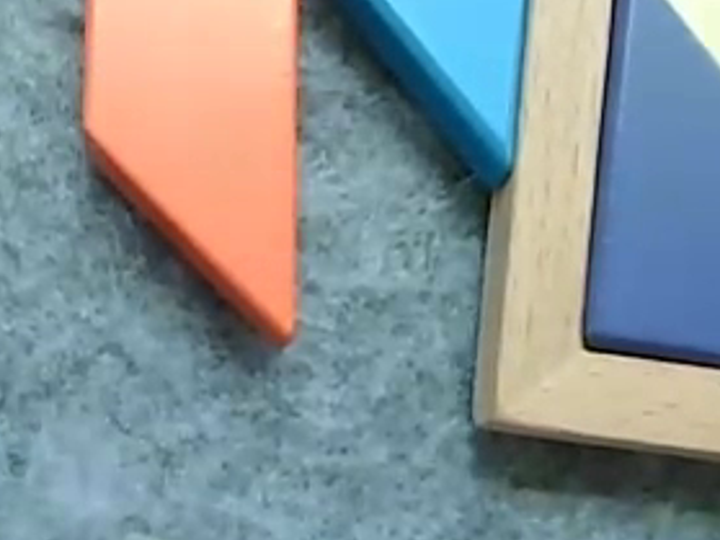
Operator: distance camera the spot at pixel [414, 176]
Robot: 0.149 m
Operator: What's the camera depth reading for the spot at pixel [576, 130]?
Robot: 0.144 m
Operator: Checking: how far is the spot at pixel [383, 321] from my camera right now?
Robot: 0.144 m
